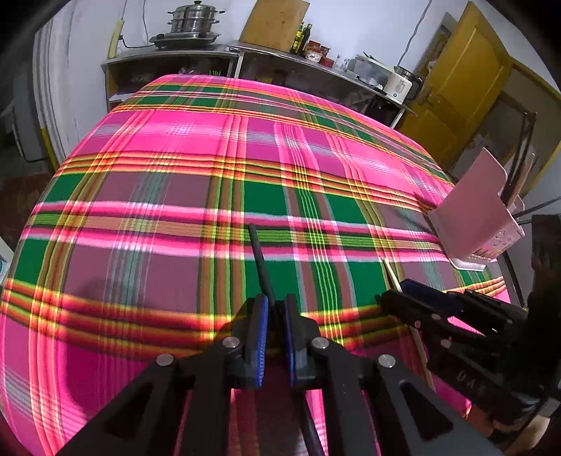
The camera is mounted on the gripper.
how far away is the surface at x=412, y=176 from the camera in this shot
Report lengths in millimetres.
314 mm.
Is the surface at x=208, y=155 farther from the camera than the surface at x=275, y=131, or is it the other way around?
The surface at x=275, y=131.
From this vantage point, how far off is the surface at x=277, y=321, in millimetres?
120 mm.
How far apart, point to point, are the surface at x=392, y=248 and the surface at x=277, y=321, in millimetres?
137 mm.
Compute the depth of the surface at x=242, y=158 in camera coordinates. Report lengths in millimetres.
195 mm.
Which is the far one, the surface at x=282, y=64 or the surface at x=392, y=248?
The surface at x=282, y=64.
